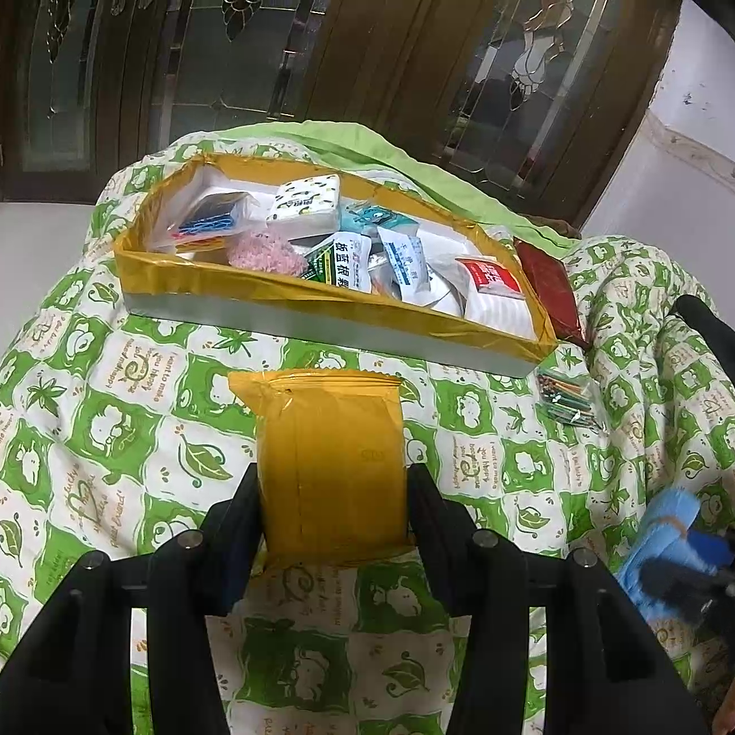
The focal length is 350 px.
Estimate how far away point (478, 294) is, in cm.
22.5
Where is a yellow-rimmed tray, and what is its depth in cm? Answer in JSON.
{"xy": [316, 297], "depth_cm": 16.9}
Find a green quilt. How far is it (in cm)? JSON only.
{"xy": [74, 429], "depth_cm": 13.0}
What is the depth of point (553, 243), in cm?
41.4
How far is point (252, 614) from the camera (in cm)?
11.2
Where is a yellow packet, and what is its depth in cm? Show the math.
Location: (331, 458)
Endpoints: (257, 472), (405, 460)
Apparent size = √((405 - 257)² + (472 - 460)²) = 148 px
True size ≈ 4.7 cm
Distance from the camera = focal length · true size / apparent size = 350 · 4.7 / 148 = 11.1 cm
